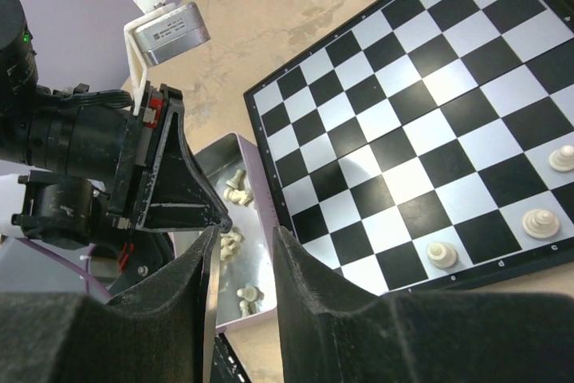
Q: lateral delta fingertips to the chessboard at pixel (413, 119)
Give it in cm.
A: right by 14.3 cm
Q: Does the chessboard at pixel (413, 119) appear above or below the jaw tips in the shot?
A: above
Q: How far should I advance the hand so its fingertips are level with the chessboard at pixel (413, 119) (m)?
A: 0.157 m
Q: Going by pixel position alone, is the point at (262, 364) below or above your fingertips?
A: below
